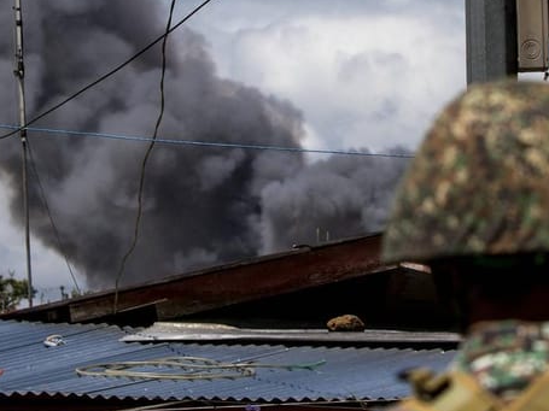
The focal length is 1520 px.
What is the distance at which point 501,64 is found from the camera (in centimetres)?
618

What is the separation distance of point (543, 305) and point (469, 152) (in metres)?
0.23

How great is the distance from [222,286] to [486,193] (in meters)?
8.41

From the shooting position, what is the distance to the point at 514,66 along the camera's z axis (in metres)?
6.23

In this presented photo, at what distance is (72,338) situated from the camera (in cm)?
993

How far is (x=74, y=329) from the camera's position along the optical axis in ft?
33.8

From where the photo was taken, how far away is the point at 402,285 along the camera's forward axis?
1053cm

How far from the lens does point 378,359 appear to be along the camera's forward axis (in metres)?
8.11

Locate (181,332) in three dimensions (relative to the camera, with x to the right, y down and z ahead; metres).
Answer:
(-0.60, 0.82, 9.91)

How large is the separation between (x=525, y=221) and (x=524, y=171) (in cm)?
7

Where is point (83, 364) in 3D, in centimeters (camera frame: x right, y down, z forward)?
(-106, 89, 854)

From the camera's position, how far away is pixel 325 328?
10.5 meters

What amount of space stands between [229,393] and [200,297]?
11.0 ft

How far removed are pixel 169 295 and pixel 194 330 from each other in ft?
1.38

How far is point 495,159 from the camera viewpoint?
2.02m

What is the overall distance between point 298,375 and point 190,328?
8.64 feet

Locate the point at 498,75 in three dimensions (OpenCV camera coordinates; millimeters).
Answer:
(918, -533, 6160)

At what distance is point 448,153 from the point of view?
2.05 meters
